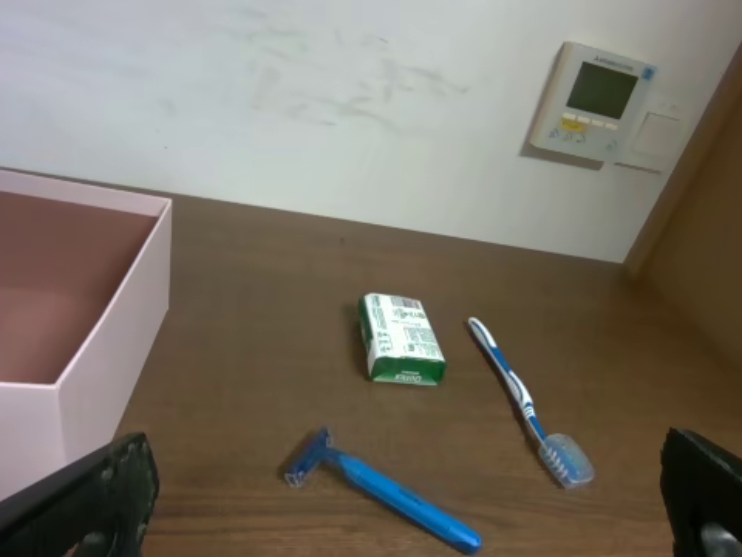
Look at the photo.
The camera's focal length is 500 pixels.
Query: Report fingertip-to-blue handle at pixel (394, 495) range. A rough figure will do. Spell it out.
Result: twenty-one centimetres
